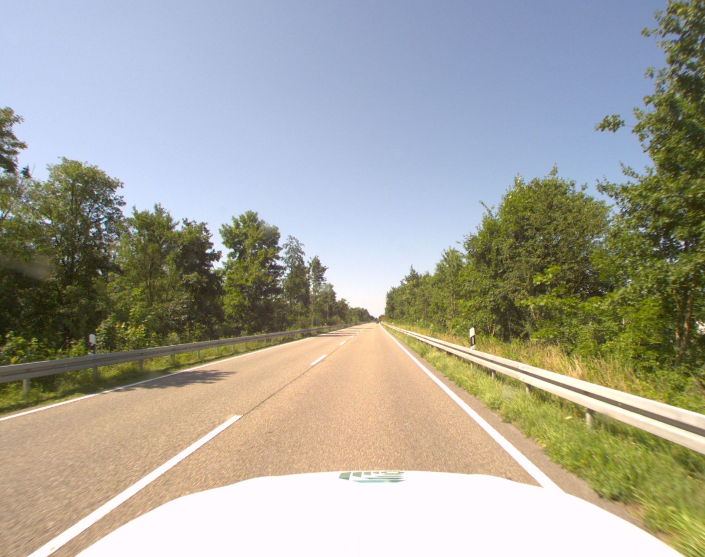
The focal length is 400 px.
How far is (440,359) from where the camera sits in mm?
12034

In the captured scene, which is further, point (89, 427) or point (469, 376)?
point (469, 376)

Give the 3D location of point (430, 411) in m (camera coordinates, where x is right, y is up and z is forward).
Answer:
(1.29, -2.17, 6.41)

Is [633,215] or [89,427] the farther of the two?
[633,215]

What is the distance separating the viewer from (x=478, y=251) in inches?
883

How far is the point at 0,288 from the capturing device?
1146 cm

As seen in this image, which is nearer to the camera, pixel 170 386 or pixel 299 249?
pixel 170 386

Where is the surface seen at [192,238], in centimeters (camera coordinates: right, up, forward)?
(-1171, 278, 3035)

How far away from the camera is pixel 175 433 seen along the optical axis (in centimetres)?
547

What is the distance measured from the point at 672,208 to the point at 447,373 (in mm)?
6057

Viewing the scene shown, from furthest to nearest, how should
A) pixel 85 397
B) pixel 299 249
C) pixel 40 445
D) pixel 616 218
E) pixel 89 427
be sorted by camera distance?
pixel 299 249, pixel 616 218, pixel 85 397, pixel 89 427, pixel 40 445

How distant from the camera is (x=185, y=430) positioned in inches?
225

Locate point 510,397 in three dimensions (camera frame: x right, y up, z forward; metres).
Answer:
(2.63, -1.96, 6.43)

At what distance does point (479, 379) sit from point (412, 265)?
6165 cm

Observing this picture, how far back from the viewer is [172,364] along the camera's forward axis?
14.0 metres

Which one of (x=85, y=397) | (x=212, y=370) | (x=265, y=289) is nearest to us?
(x=85, y=397)

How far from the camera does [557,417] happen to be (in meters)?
4.75

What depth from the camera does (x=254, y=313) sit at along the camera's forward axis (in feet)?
134

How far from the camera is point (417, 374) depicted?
430 inches

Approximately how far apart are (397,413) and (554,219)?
17802 millimetres

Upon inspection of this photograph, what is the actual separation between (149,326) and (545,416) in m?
20.3

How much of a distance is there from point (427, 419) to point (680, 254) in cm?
626

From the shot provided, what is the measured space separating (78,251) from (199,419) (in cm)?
3925
